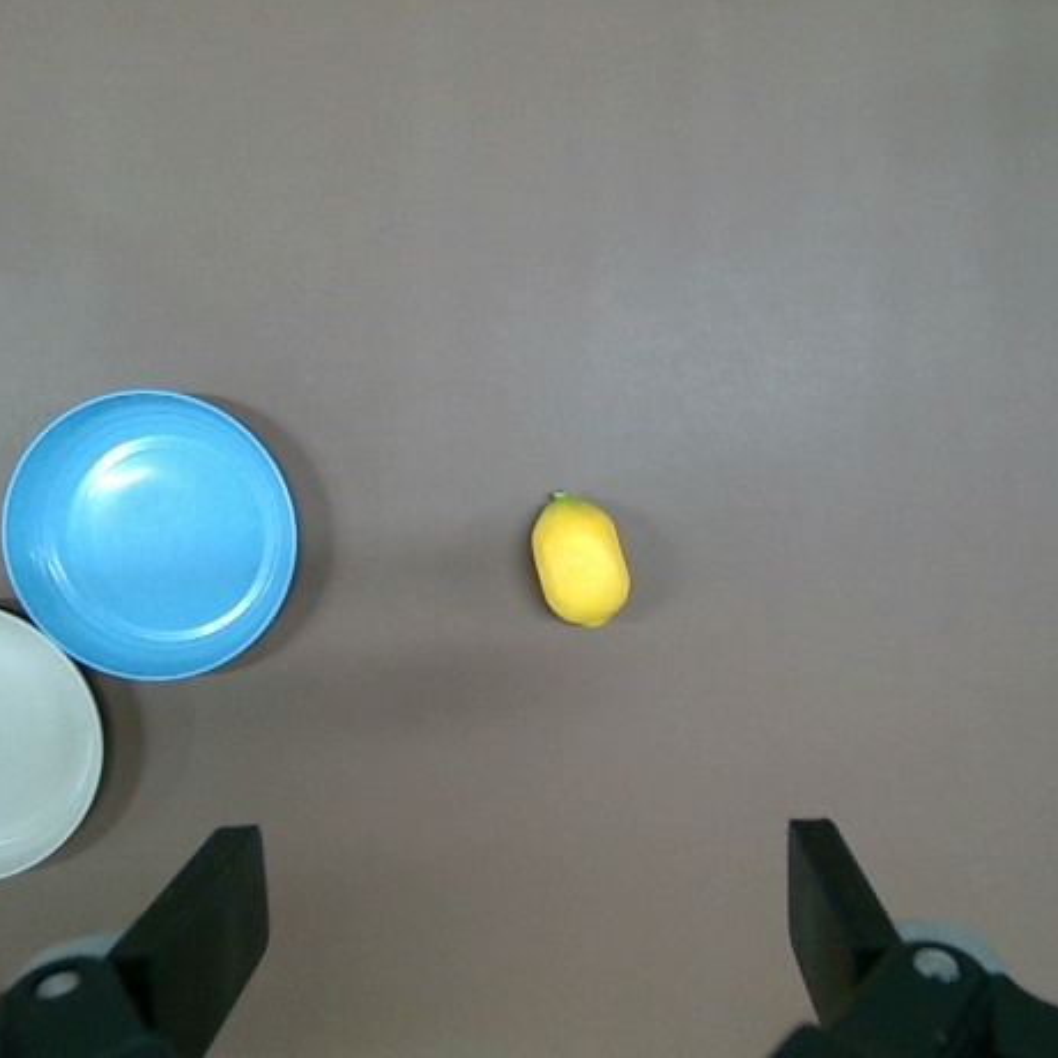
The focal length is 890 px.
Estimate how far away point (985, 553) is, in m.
0.634
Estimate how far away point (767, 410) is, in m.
0.625
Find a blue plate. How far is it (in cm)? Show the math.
Location: (150, 516)
Edge pixels: (3, 535), (295, 535)
Apparent size = 295 - 3 = 292 px
Actual size ≈ 19.6 cm
Distance = focal length * actual size / apparent size = 890 * 19.6 / 292 = 59.7 cm
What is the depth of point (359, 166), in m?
0.609
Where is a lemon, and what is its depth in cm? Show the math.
Location: (573, 539)
Edge pixels: (563, 493), (597, 627)
Apparent size = sqrt((597 - 563)^2 + (627 - 493)^2) = 138 px
Actual size ≈ 9.2 cm
Distance = focal length * actual size / apparent size = 890 * 9.2 / 138 = 59.3 cm
